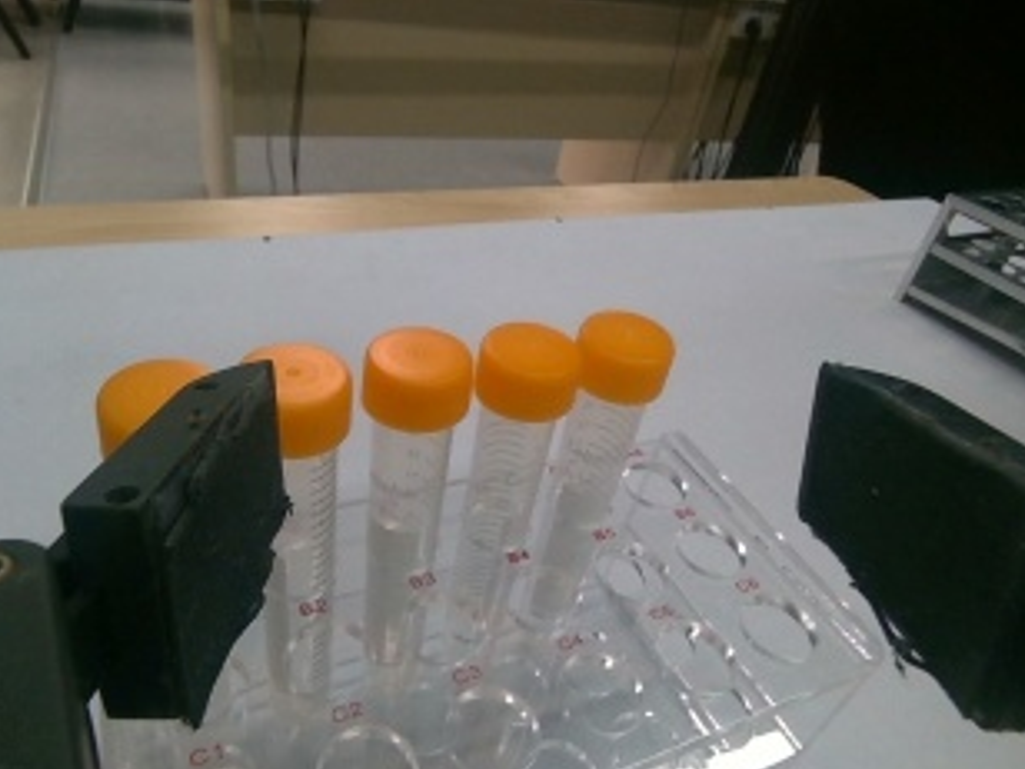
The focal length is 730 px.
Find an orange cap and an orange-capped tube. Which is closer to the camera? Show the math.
Orange cap: at (417, 377), depth ≈ 13.2 cm
Orange-capped tube: at (138, 387), depth ≈ 9.8 cm
Compare the depths: 9.8 < 13.2
Answer: orange-capped tube
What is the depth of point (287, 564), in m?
0.142
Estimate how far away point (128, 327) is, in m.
0.334
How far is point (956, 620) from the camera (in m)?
0.075
